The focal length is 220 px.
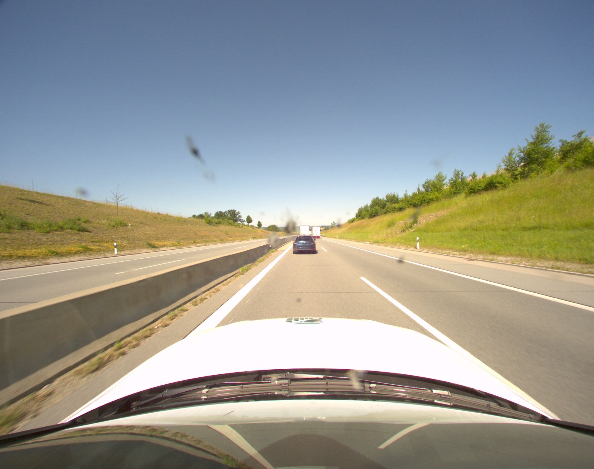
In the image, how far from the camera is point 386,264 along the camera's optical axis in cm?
1083

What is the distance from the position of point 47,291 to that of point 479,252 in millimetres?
20585

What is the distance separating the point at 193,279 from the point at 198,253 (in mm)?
15883

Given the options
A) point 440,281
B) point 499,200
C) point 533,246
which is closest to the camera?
point 440,281

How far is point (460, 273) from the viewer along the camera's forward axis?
8.30 metres

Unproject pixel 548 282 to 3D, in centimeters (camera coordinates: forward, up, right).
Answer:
(674, -146, 749)

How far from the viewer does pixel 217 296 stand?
17.9 feet

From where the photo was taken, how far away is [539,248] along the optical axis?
11.4 meters

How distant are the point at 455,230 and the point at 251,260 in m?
18.7

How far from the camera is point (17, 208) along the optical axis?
21.0m

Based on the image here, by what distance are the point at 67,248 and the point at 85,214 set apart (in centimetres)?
1289

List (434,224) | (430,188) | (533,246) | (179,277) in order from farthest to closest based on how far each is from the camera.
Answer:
1. (430,188)
2. (434,224)
3. (533,246)
4. (179,277)

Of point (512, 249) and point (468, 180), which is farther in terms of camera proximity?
point (468, 180)

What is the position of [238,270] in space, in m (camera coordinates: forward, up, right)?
(8.92, -1.47, -2.52)

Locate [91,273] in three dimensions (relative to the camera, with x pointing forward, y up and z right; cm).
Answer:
(1030, -184, -972)

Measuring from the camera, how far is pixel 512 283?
6.54 metres

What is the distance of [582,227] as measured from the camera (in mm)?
11006

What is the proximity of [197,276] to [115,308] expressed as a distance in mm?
2576

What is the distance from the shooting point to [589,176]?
14.6 meters

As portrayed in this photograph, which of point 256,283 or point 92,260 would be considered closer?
point 256,283

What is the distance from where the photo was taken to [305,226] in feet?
201

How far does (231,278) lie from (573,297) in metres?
8.95
